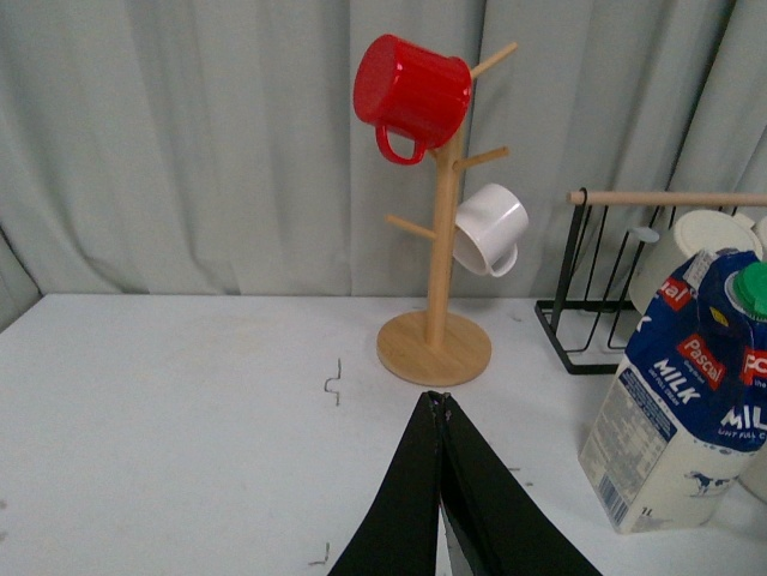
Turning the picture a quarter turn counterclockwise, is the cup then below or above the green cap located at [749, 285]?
below
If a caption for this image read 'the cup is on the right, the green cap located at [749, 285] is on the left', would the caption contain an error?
yes
